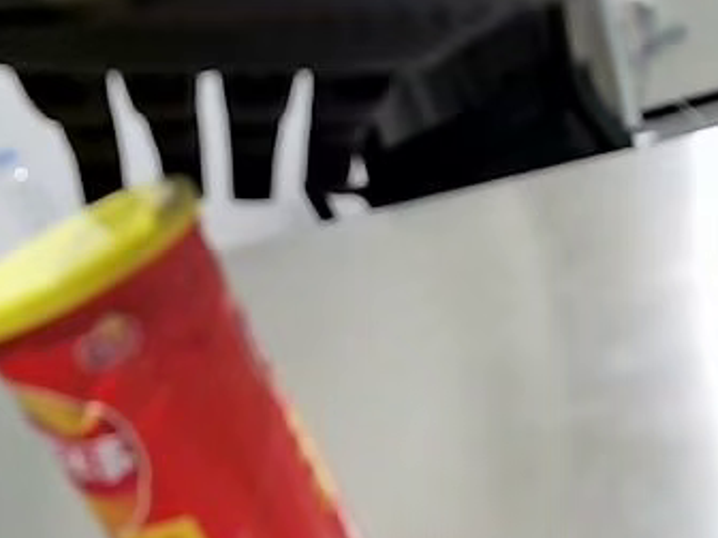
Input: From the camera's point of view, which is nearer: the point at <95, 255> or the point at <612, 396>? Format: JSON
Output: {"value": "point at <95, 255>"}
Input: Is it more than 200 mm from the camera to the point at <565, 319>? Format: JSON
Output: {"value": true}
Input: Which has the larger depth value, the point at <82, 18> or the point at <404, 515>? Format: JSON
Output: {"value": "point at <404, 515>"}
